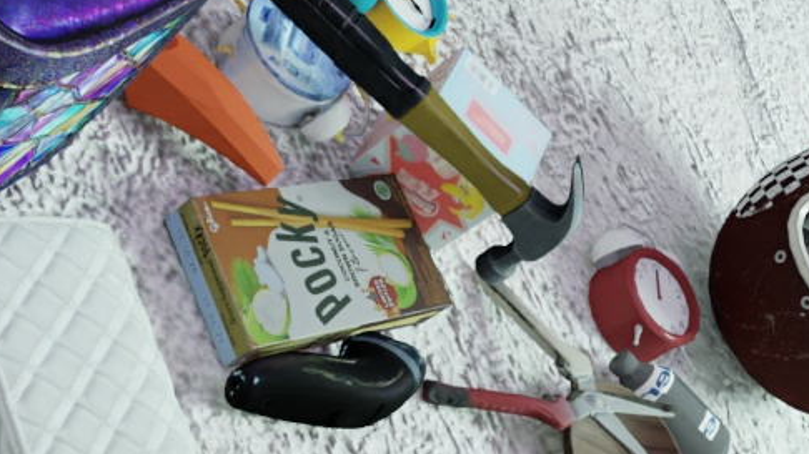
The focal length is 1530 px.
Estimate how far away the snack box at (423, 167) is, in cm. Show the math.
Opposite edges: (355, 174), (479, 57)
True size across the view ~ 12.0 cm
Size in the image = sqrt((479 - 355)**2 + (174 - 57)**2) = 170 px
Depth = focal length * true size / size in the image = 1530 * 12.0 / 170 = 108.0 cm
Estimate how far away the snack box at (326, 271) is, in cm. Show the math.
Opposite edges: (189, 289), (421, 234)
True size across the view ~ 15.4 cm
Size in the image = sqrt((421 - 189)**2 + (289 - 234)**2) = 238 px
Depth = focal length * true size / size in the image = 1530 * 15.4 / 238 = 99.0 cm
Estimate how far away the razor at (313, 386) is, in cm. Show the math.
Opposite edges: (231, 407), (425, 361)
True size across the view ~ 12.2 cm
Size in the image = sqrt((425 - 231)**2 + (407 - 361)**2) = 199 px
Depth = focal length * true size / size in the image = 1530 * 12.2 / 199 = 93.8 cm
